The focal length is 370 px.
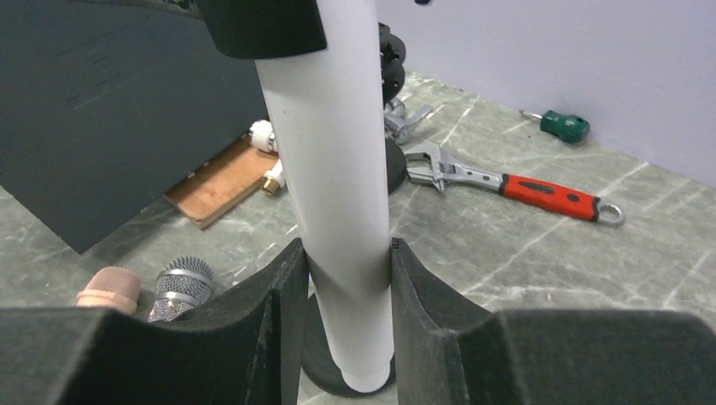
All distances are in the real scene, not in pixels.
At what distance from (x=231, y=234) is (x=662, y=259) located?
462 millimetres

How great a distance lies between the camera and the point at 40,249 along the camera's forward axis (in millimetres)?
425

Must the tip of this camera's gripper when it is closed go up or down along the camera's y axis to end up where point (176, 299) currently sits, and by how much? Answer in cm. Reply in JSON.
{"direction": "down", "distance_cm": 7.0}

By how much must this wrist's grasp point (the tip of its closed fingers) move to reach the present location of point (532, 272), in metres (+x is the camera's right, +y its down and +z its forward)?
(0.176, 0.054, 0.221)

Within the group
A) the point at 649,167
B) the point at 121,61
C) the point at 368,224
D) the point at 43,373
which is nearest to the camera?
the point at 43,373

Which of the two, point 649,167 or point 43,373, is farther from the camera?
point 649,167

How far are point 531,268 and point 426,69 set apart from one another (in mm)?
384

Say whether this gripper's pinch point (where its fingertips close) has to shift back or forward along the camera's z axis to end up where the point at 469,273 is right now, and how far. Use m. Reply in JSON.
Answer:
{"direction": "forward", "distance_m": 0.224}

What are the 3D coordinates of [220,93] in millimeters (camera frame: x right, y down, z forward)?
(-185, -138, 468)

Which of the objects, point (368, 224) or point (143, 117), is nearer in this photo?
point (368, 224)

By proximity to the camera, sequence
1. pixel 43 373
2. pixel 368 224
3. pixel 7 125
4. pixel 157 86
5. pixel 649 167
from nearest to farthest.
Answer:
pixel 43 373
pixel 368 224
pixel 7 125
pixel 157 86
pixel 649 167

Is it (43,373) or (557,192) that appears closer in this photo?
(43,373)

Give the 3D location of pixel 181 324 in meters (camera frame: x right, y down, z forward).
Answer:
(-0.032, 0.022, 0.063)

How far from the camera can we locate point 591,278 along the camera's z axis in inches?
14.25

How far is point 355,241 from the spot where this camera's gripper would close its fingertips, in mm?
30

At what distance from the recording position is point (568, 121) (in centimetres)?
47.9

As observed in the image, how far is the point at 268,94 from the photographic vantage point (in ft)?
0.319

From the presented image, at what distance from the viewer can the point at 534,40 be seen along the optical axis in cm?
47.2

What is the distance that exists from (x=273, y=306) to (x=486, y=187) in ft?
1.315

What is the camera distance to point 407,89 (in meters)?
0.600

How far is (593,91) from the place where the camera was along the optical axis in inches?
18.11

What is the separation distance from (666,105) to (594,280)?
22.9cm

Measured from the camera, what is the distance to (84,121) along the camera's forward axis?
1.221 ft

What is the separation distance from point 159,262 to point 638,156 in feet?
1.960

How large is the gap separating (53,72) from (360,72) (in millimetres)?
409

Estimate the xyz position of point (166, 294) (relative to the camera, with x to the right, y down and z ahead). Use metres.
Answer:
(-0.178, 0.085, 0.327)

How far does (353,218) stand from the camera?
0.376 feet
